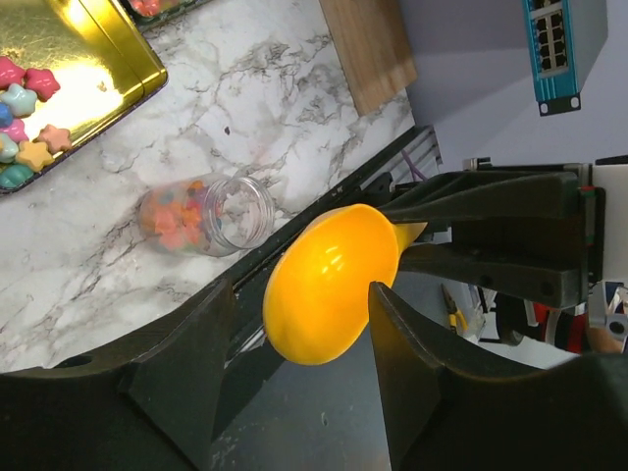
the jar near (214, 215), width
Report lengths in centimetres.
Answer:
6.9 centimetres
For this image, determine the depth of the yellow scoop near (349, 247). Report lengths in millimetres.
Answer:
217 millimetres
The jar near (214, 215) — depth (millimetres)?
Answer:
294 millimetres
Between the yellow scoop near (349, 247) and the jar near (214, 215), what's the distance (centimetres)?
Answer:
12.6 centimetres
